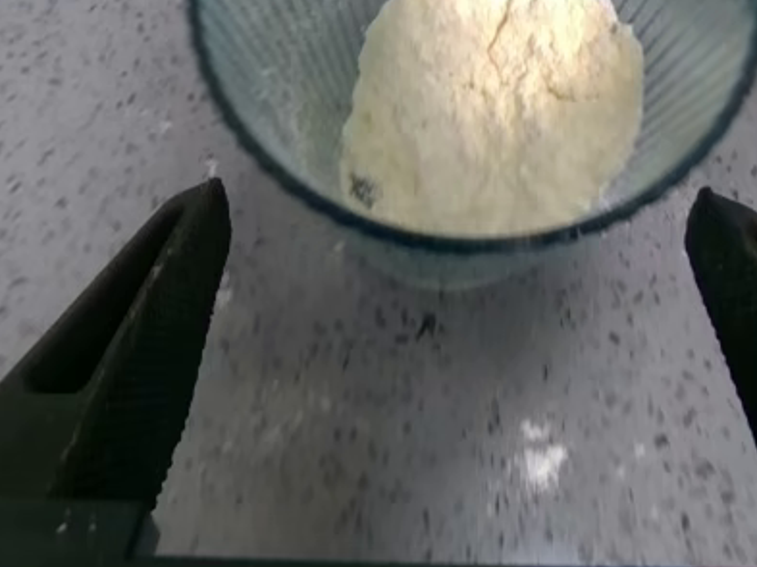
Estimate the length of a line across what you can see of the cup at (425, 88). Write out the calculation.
Real size ~ 7.5 cm
Endpoints: (208, 88), (750, 88)
Size in the image = 750 - 208 = 542 px
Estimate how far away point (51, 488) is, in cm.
6.3
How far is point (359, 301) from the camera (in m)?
0.188
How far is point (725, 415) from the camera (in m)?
0.179
